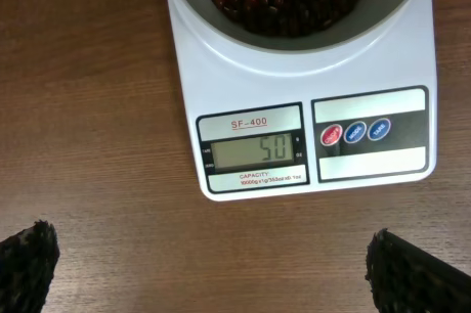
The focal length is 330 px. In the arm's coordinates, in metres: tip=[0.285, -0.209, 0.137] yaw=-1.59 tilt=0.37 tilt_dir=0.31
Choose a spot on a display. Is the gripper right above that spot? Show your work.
Display: pixel (262, 149)
Going straight down, the gripper lands at: (240, 159)
Offset right in the picture ≈ 0.015 m
Offset up in the picture ≈ 0.007 m
Picture right, in the arm's axes = (cos(yaw), sin(yaw)) = (cos(-1.59), sin(-1.59)) = (-0.019, -1.000)
Picture up, in the arm's axes = (-sin(yaw), cos(yaw)) = (1.000, -0.019)
Move = offset right * picture right + offset up * picture up = 0.015 * (-0.019, -1.000) + 0.007 * (1.000, -0.019) = (0.007, -0.015) m
Goal = tip + move = (0.285, -0.209) + (0.007, -0.015) = (0.292, -0.224) m
Length of the move = sqrt(0.007^2 + (-0.015)^2) = 0.017 m
Lined up (within 0.02 m)? 0.017 < 0.02, so yes
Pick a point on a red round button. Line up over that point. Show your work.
Red round button: pixel (331, 137)
Going straight down, the gripper lands at: (240, 159)
Offset right in the picture ≈ 0.058 m
Offset up in the picture ≈ 0.017 m
Picture right, in the arm's axes = (cos(yaw), sin(yaw)) = (cos(-1.59), sin(-1.59)) = (-0.019, -1.000)
Picture up, in the arm's axes = (-sin(yaw), cos(yaw)) = (1.000, -0.019)
Move = offset right * picture right + offset up * picture up = 0.058 * (-0.019, -1.000) + 0.017 * (1.000, -0.019) = (0.016, -0.058) m
Goal = tip + move = (0.285, -0.209) + (0.016, -0.058) = (0.301, -0.267) m
Length of the move = sqrt(0.016^2 + (-0.058)^2) = 0.060 m
Lined up before the move (within 0.02 m)? 0.060 >= 0.02, so no
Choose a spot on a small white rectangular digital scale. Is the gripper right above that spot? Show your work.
Small white rectangular digital scale: pixel (307, 125)
Going straight down, the gripper lands at: (240, 159)
Offset right in the picture ≈ 0.043 m
Offset up in the picture ≈ 0.024 m
Picture right, in the arm's axes = (cos(yaw), sin(yaw)) = (cos(-1.59), sin(-1.59)) = (-0.019, -1.000)
Picture up, in the arm's axes = (-sin(yaw), cos(yaw)) = (1.000, -0.019)
Move = offset right * picture right + offset up * picture up = 0.043 * (-0.019, -1.000) + 0.024 * (1.000, -0.019) = (0.023, -0.043) m
Goal = tip + move = (0.285, -0.209) + (0.023, -0.043) = (0.308, -0.252) m
Length of the move = sqrt(0.023^2 + (-0.043)^2) = 0.049 m
Lined up (within 0.02 m)? 0.049 >= 0.02, so no
